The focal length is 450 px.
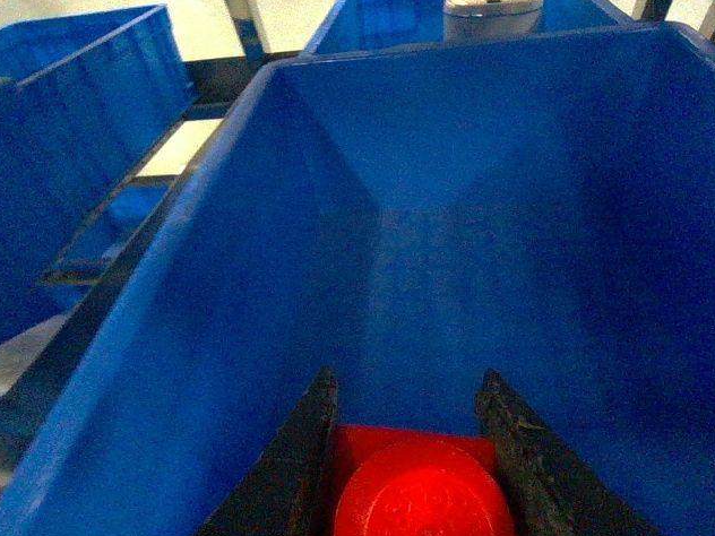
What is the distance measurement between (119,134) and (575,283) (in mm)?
661

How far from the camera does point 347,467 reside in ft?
0.272

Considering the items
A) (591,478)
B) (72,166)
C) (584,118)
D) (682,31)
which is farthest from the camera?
(72,166)

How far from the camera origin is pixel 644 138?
15.47 inches

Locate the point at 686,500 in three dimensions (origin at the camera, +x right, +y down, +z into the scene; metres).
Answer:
(0.201, 0.143, 0.267)

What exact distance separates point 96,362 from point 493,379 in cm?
16.9

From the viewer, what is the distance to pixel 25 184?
0.506 m

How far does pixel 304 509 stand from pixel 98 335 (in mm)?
173

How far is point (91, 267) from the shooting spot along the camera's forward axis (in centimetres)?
61.0

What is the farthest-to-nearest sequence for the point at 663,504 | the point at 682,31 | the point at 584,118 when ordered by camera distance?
1. the point at 584,118
2. the point at 682,31
3. the point at 663,504

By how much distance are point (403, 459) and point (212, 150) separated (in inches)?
10.97

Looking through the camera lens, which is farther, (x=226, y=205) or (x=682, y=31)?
(x=682, y=31)

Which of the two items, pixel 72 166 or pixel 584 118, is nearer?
pixel 584 118

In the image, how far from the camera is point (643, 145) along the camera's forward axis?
39.5cm

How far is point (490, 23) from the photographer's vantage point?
60.7cm

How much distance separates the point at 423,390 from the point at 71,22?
37.30 inches

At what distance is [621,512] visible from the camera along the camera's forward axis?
60 millimetres

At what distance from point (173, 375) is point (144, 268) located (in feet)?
0.184

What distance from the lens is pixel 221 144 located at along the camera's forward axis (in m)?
0.312

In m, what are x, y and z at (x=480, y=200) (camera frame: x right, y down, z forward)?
(0.135, -0.074, 0.494)

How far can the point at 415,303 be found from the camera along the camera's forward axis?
414 millimetres

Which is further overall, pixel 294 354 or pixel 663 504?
pixel 294 354

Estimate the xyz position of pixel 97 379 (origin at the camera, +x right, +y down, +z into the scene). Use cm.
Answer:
(-10.6, 4.5, 18.3)
